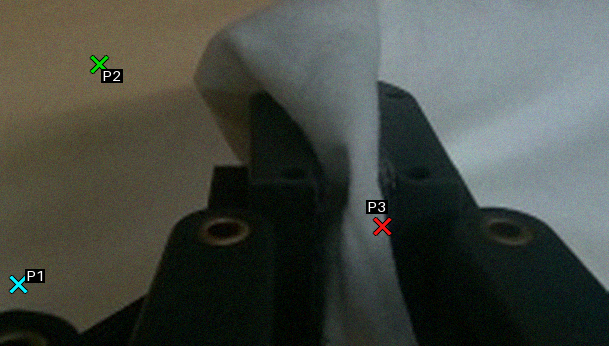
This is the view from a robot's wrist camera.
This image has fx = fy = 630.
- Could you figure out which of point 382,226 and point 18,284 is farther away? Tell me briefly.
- Probably point 18,284.
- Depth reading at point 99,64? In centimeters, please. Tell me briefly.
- Estimated at 21.3 centimeters.
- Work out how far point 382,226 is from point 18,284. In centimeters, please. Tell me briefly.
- Estimated: 12.5 centimeters.
